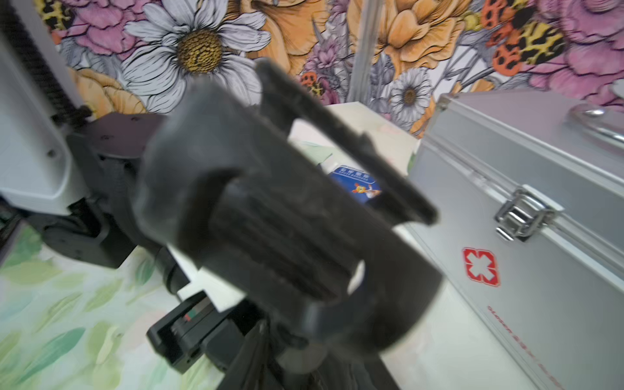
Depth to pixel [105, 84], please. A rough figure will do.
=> 46 centimeters from the camera.
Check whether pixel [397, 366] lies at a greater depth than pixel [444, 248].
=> Nope.
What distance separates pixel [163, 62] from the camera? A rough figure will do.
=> I'd say 48 centimeters.
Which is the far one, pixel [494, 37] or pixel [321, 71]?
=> That would be pixel [321, 71].
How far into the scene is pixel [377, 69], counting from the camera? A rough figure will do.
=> That's 62 centimeters.
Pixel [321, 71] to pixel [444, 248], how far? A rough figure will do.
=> Roughly 57 centimeters in a straight line.
